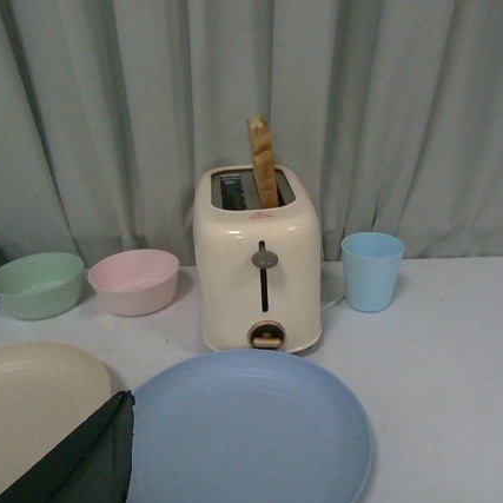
**Does the toaster measure wider than 57 mm?
A. No
B. Yes**
B

**Assuming the blue plate @ <252, 448> stays put, should the toaster be carried down or up in the picture to reach it?
A. up
B. down**
B

